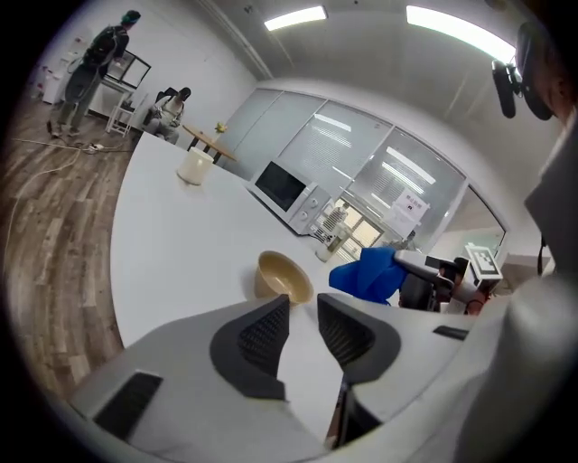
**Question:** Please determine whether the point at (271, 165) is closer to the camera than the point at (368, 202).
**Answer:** Yes.

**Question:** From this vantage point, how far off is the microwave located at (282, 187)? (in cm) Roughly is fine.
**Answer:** 67 centimeters.

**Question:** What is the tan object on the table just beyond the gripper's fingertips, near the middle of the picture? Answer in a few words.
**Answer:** A bowl

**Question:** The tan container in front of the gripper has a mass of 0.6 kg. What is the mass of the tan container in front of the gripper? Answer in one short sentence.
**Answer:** Its mass is 0.6 kg.

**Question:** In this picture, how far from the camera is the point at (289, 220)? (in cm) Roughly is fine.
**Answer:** 65 centimeters.

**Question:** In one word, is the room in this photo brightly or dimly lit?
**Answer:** Brightly

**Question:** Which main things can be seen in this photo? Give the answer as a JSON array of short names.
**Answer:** ["bowl", "microwave", "white table", "gripper", "people", "ceiling lights", "windows", "wood-look floor"]

